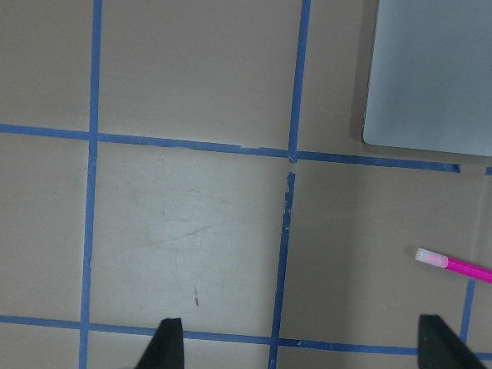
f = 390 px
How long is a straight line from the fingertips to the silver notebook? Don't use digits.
forty centimetres
